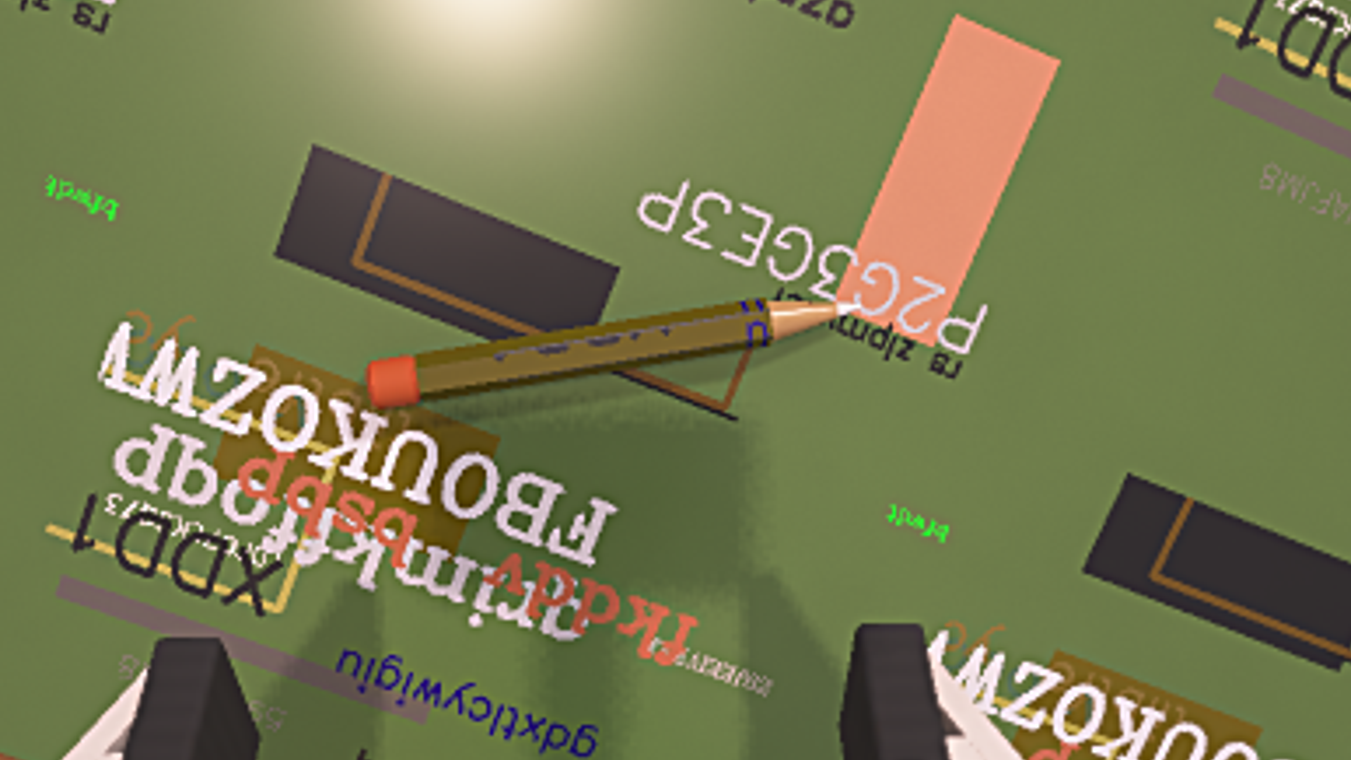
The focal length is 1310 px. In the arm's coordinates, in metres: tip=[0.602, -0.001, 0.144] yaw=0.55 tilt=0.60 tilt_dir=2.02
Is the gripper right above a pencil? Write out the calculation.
Pencil: pixel (593, 348)
Where the gripper would land, going straight down: (539, 473)
Gap right in the picture: about 0.010 m
Gap up in the picture: about 0.024 m
Picture right, in the arm's axes = (cos(yaw), sin(yaw)) = (cos(0.55), sin(0.55)) = (0.853, 0.523)
Picture up, in the arm's axes = (-sin(yaw), cos(yaw)) = (-0.523, 0.853)
Move = gap right * picture right + gap up * picture up = 0.010 * (0.853, 0.523) + 0.024 * (-0.523, 0.853) = (-0.004, 0.026) m
Goal = tip + move = (0.602, -0.001) + (-0.004, 0.026) = (0.598, 0.025) m
Distance to move = sqrt((-0.004)^2 + 0.026^2) = 0.026 m
Lined up (within 0.02 m)? 0.026 >= 0.02, so no
